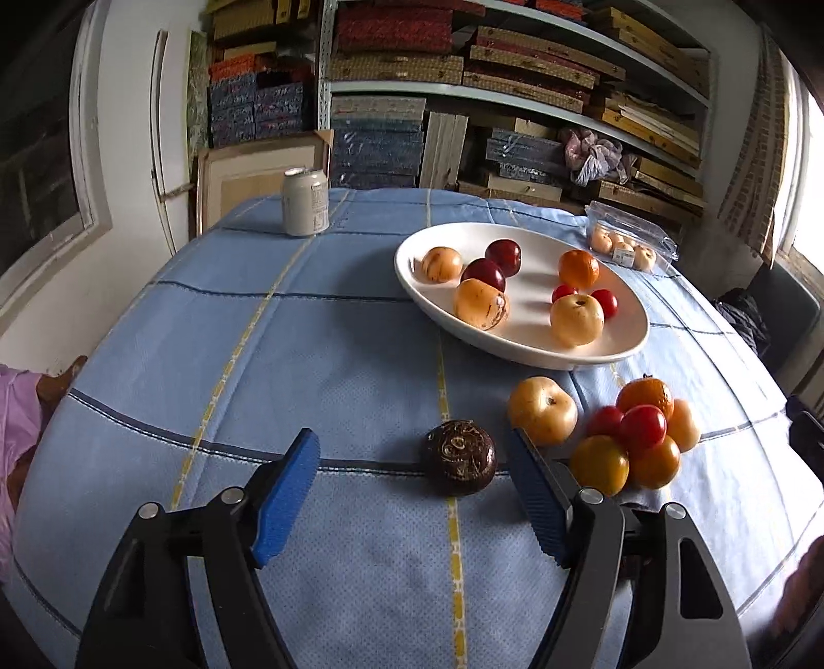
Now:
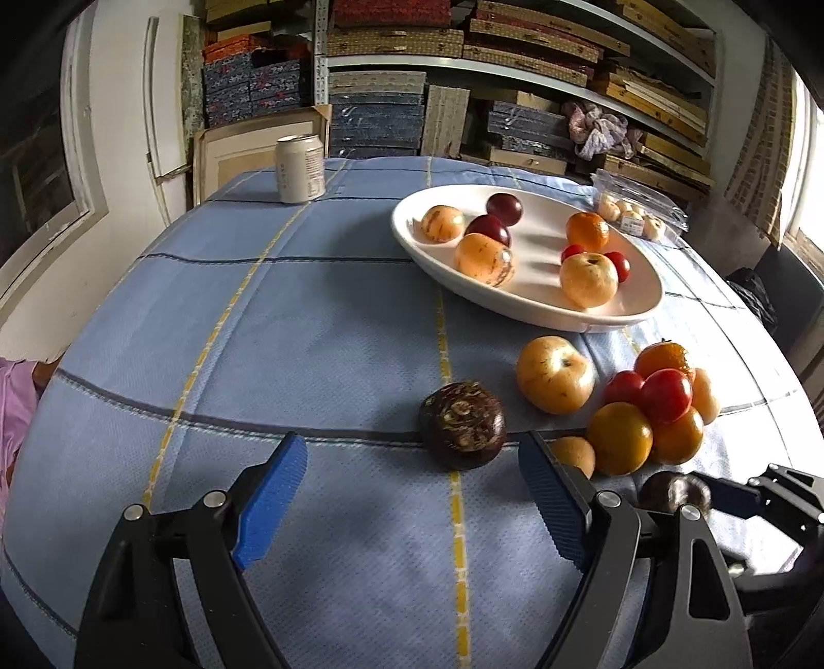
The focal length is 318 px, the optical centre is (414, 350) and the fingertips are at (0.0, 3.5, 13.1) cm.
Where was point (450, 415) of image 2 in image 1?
[449, 448]
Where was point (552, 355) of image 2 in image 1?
[539, 395]
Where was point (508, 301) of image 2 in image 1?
[501, 345]
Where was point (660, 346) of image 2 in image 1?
[641, 382]
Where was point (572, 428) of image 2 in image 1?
[557, 458]
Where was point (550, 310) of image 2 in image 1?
[540, 353]
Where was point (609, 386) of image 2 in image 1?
[591, 420]
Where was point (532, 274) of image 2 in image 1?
[525, 314]
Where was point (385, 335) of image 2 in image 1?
[388, 374]
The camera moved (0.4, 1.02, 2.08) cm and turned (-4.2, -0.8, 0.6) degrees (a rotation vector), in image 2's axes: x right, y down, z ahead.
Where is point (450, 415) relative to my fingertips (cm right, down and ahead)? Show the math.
Match in image 1: (449, 448)
Lens distortion: small
Corrected for the turn = (449, 448) rotated by (4.2, 0.8, -0.6) degrees = (454, 423)
Shift in y = 423 − 415 = 8 px, too small to triangulate
Estimated depth ≈ 13.9 cm
Right of the camera = (x − centre x) × depth ÷ focal length = (450 − 414) × 13.9 ÷ 318 = 1.6 cm
Down from the camera = (y − centre y) × depth ÷ focal length = (415 − 350) × 13.9 ÷ 318 = 2.8 cm
From the fingertips = (right, down, depth) − fingertips = (1.6, 2.8, 13.9) − (0.0, 3.5, 13.1) = (1.6, -0.7, 0.8) cm
Between the fingers? maybe
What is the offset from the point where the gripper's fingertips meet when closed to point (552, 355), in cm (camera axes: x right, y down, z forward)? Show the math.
Match in image 1: (539, 395)
Lens distortion: too large to triangulate
Estimated depth ≈ 15.5 cm
Right of the camera ≈ 7.3 cm
Down from the camera ≈ 0.3 cm
From the fingertips = (right, down, depth) − fingertips = (7.3, 0.3, 15.5) − (0.0, 3.5, 13.1) = (7.3, -3.2, 2.4) cm
Between the fingers? no
